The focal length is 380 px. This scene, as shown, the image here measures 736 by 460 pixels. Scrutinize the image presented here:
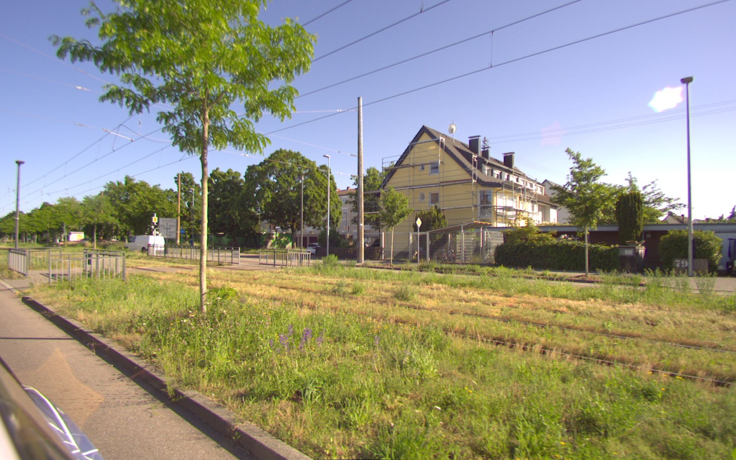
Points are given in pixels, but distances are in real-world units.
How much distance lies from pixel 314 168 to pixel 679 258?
37486mm

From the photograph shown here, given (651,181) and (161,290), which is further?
(651,181)

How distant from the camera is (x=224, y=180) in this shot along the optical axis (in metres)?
49.2

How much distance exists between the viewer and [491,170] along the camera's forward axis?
36.1 metres

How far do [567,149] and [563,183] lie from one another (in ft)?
5.01

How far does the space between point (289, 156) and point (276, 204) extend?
6116 mm

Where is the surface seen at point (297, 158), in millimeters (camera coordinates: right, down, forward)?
(-7800, -8144, 45807)

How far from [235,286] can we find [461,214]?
25243 millimetres

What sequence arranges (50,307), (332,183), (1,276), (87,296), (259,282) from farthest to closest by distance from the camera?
(332,183)
(1,276)
(259,282)
(87,296)
(50,307)

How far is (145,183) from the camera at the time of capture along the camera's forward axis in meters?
54.2

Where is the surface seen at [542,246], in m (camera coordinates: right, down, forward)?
(9.97, 0.94, 21.22)

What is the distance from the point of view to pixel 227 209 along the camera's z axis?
159 feet

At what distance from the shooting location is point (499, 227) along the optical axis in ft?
91.7

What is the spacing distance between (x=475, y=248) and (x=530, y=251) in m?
6.08

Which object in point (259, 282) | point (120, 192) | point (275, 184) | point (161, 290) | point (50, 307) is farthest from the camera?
point (120, 192)

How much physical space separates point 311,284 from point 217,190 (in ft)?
139

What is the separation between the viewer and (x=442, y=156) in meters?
33.9

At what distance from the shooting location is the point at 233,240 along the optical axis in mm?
52400

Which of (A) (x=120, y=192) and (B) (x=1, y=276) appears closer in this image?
(B) (x=1, y=276)

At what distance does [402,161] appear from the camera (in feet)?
121

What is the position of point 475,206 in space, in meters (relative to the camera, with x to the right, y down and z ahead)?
(9.16, -1.79, 31.02)

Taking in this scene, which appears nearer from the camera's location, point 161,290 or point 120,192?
point 161,290

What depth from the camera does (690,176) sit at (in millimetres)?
17056
